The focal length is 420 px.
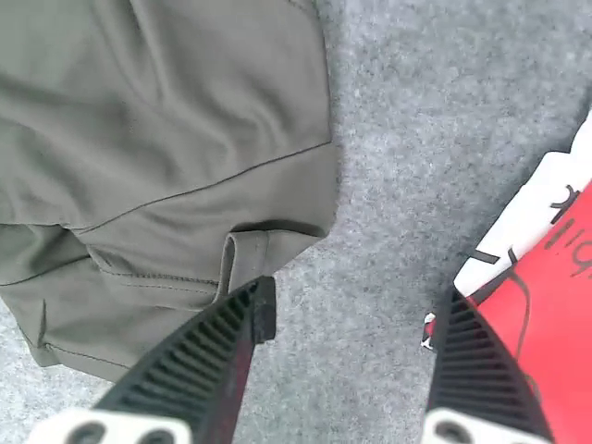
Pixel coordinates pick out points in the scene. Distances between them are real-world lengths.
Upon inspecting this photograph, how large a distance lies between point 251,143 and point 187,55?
4.9cm

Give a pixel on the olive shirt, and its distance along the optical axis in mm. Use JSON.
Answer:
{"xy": [157, 139], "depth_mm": 208}

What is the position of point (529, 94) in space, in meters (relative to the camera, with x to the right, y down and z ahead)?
(0.114, -0.060, 0.202)

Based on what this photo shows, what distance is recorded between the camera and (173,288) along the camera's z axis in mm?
236

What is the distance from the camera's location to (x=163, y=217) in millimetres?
222

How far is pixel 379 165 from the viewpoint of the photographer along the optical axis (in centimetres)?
21.4

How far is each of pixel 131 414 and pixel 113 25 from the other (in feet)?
0.574

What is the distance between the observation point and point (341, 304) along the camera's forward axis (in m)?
0.238

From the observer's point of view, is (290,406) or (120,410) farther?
(290,406)

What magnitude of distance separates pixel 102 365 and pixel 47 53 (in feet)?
0.572

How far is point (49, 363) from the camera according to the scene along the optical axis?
252 mm

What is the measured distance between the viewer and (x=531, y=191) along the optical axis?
199mm

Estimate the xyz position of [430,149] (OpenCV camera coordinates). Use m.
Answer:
(0.069, -0.035, 0.211)

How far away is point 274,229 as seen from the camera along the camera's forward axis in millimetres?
223

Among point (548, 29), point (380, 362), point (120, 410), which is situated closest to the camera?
point (120, 410)

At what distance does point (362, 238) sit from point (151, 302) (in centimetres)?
12.4

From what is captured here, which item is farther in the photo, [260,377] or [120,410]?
[260,377]

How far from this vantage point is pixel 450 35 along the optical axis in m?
0.195
